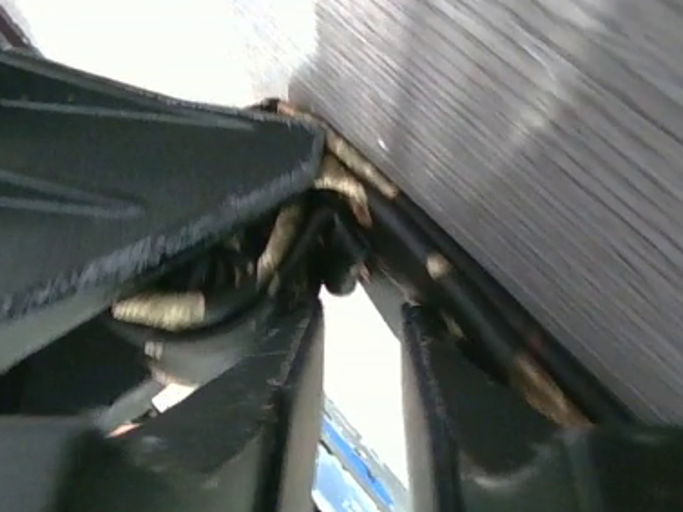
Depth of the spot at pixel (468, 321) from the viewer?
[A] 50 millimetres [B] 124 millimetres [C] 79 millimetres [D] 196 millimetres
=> [B] 124 millimetres
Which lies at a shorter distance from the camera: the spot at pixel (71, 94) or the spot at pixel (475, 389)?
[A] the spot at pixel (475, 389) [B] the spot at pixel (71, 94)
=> [A] the spot at pixel (475, 389)
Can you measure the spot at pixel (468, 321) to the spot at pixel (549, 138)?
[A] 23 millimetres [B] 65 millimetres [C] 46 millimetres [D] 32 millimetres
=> [C] 46 millimetres
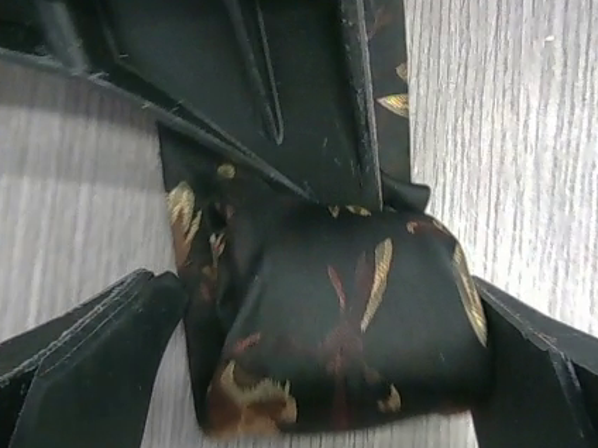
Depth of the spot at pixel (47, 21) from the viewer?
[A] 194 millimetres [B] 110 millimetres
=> [B] 110 millimetres
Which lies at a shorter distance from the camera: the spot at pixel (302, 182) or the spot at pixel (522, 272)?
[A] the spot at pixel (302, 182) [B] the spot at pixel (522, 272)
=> [A] the spot at pixel (302, 182)
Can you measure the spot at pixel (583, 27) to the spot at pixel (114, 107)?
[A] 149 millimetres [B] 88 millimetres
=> [A] 149 millimetres
